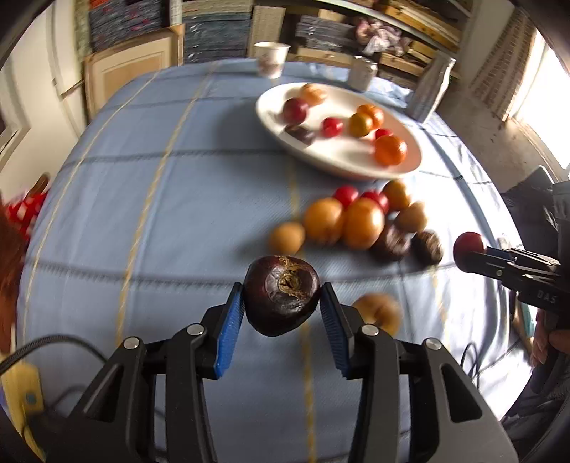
Is it false or true that the silver bottle at (434, 81) lies on the side of the paper cup opposite the left?
Options: true | false
-> true
Which would a vertical shutter slit moving right-to-left across the frame expose first, the silver bottle at (434, 81) or the paper cup?
Options: the silver bottle | the paper cup
-> the silver bottle
Would the paper cup need a longer hook than the dark shrivelled fruit at (281, 286) to pull it in to the camera?
Options: yes | no
-> yes
